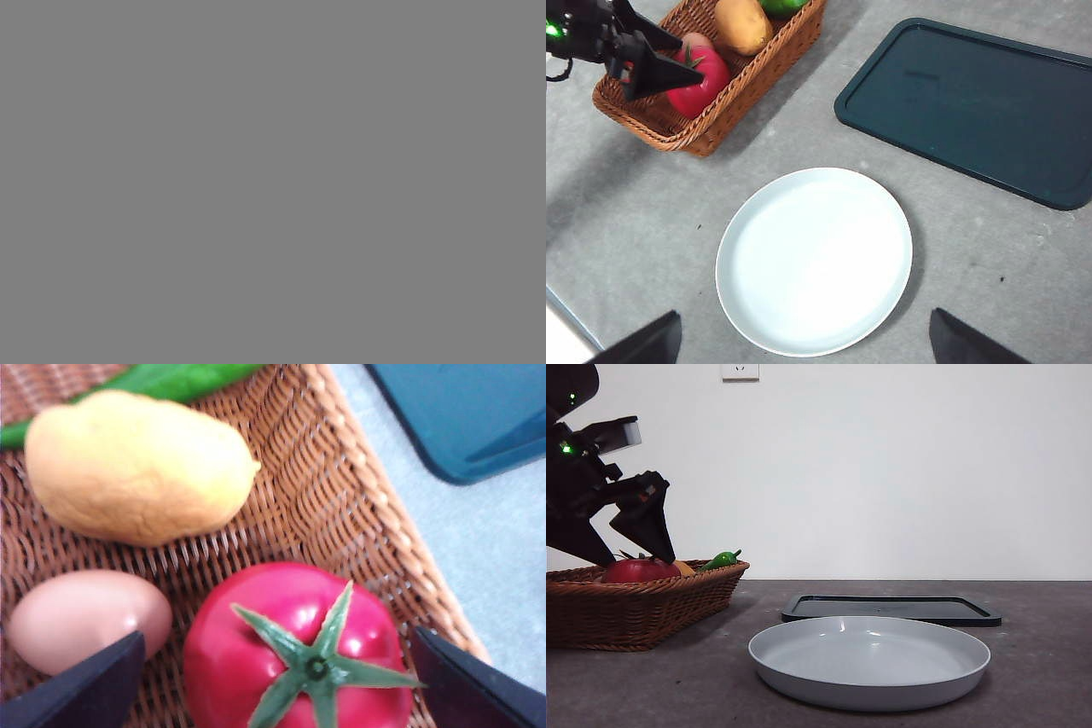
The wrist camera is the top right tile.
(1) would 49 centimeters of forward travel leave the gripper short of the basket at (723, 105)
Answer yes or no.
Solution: No.
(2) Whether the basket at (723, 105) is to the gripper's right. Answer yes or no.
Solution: No.
